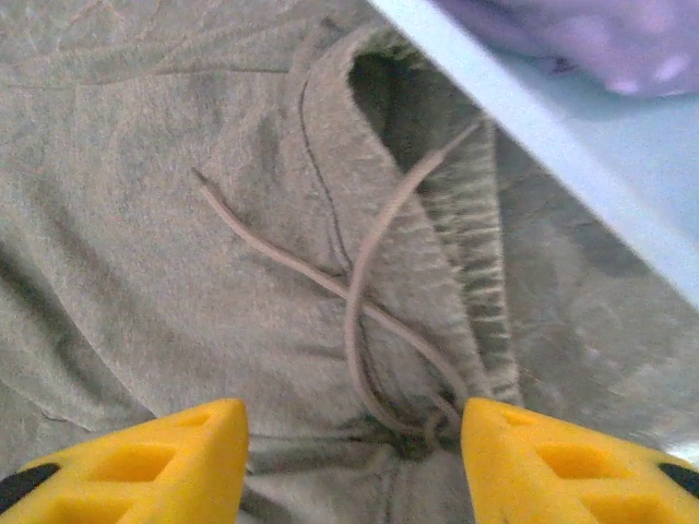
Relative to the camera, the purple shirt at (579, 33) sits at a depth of 15.2 cm.
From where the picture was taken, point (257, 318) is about 22.8 cm away.
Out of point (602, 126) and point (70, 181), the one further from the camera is point (70, 181).
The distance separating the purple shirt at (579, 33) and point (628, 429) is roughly 16.6 cm.
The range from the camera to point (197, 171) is 24.9 cm.
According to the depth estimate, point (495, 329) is 20.2 cm from the camera.
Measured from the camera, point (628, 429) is 18.7 cm away.
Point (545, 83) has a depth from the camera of 18.4 cm.
